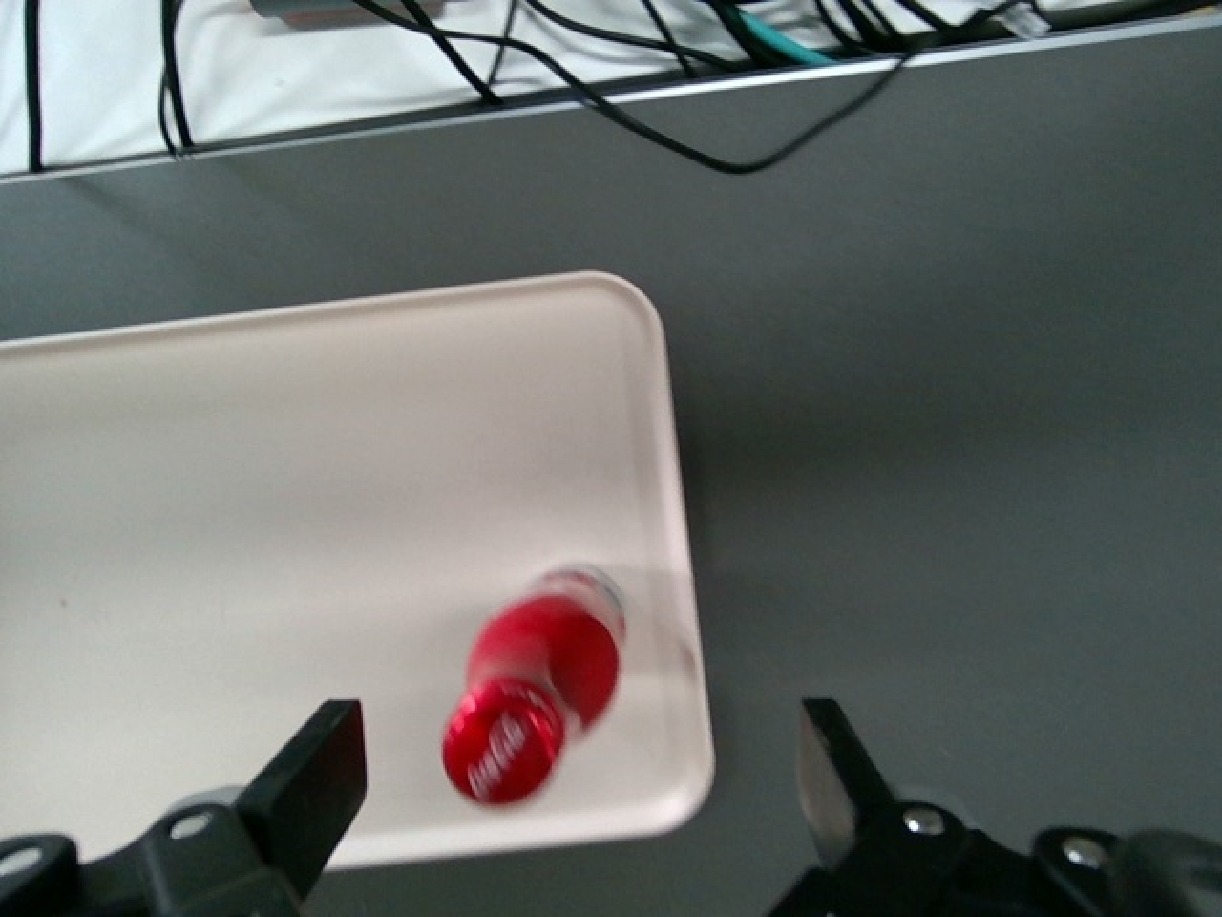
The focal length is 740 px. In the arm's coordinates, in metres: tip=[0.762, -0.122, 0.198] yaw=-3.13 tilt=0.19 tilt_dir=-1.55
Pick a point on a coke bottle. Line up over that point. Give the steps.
Coke bottle: pixel (533, 696)
Where the gripper would land: (592, 639)
Gap right in the picture ≈ -0.012 m
Gap up in the picture ≈ -0.002 m
Picture right, in the arm's axes = (cos(yaw), sin(yaw)) = (cos(-3.13), sin(-3.13)) = (-1.000, -0.012)
Picture up, in the arm's axes = (-sin(yaw), cos(yaw)) = (0.012, -1.000)
Move = gap right × picture right + gap up × picture up = -0.012 × (-1.000, -0.012) + (-0.002) × (0.012, -1.000) = (0.012, 0.002) m
Target = tip + move = (0.762, -0.122) + (0.012, 0.002) = (0.774, -0.120) m
Distance to move = √(0.012² + 0.002²) = 0.012 m
Lined up already (within 0.02 m)? 0.012 < 0.02, so yes
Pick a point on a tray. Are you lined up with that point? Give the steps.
Tray: pixel (289, 497)
Where the gripper would land: (592, 639)
Gap right in the picture ≈ -0.154 m
Gap up in the picture ≈ 0.050 m
Picture right, in the arm's axes = (cos(yaw), sin(yaw)) = (cos(-3.13), sin(-3.13)) = (-1.000, -0.012)
Picture up, in the arm's axes = (-sin(yaw), cos(yaw)) = (0.012, -1.000)
Move = gap right × picture right + gap up × picture up = -0.154 × (-1.000, -0.012) + 0.050 × (0.012, -1.000) = (0.155, -0.048) m
Target = tip + move = (0.762, -0.122) + (0.155, -0.048) = (0.917, -0.170) m
Distance to move = √(0.155² + (-0.048)²) = 0.162 m
Lined up (within 0.02 m)? 0.162 ≥ 0.02, so no
